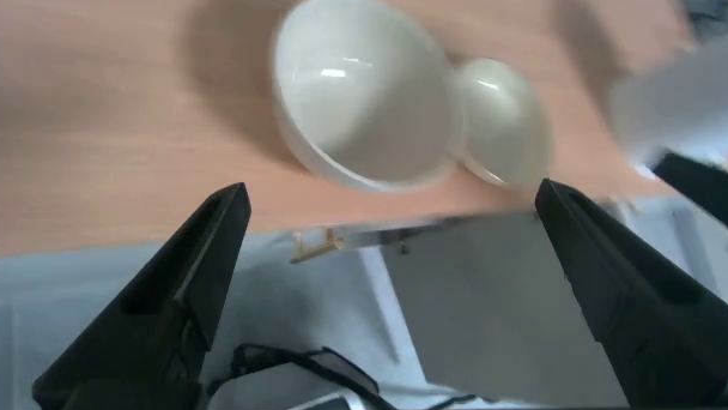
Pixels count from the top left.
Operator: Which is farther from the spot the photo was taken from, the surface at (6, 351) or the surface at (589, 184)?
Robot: The surface at (6, 351).
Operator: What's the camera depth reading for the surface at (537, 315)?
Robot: 691 mm.
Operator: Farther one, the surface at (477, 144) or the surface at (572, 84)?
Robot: The surface at (572, 84).
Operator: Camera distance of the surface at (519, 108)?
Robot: 437 mm.
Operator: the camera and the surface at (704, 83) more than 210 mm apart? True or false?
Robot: True.
